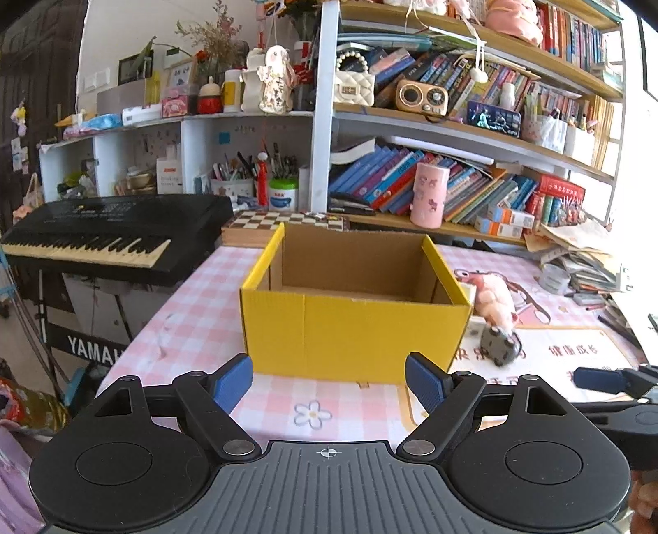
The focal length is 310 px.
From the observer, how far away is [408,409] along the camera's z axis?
316mm

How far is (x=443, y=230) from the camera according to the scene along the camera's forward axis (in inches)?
30.71

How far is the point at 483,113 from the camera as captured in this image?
63.9 cm

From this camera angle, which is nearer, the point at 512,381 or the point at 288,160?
the point at 512,381

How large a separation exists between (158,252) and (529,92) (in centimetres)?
106.1

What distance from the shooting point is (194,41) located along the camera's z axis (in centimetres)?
75.0

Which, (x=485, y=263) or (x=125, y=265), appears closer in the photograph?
(x=125, y=265)

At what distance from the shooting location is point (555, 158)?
634 millimetres

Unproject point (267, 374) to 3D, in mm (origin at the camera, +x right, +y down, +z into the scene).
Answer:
(-75, 109, 348)

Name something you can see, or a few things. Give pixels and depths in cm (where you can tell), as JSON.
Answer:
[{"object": "green lid", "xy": [283, 183], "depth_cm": 82.7}, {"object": "bench", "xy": [197, 320], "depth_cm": 42.5}, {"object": "chessboard", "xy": [283, 219]}, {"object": "pen holder", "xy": [232, 186], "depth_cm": 88.6}, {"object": "yellow cardboard box", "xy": [354, 328], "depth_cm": 30.7}, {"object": "black keyboard", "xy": [107, 234], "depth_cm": 64.1}]

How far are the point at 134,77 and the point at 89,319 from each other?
1045mm

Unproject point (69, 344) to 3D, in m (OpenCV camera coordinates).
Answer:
(-0.985, 0.232, 0.830)

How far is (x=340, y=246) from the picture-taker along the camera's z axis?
48.9cm

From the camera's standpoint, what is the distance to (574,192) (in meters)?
0.75

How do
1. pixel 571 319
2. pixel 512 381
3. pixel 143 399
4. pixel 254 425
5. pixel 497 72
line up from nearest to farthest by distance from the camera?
pixel 143 399 → pixel 254 425 → pixel 512 381 → pixel 571 319 → pixel 497 72

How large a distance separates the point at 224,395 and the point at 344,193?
2.500 feet

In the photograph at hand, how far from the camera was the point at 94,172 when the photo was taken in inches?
32.28

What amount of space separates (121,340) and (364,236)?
1.20 meters
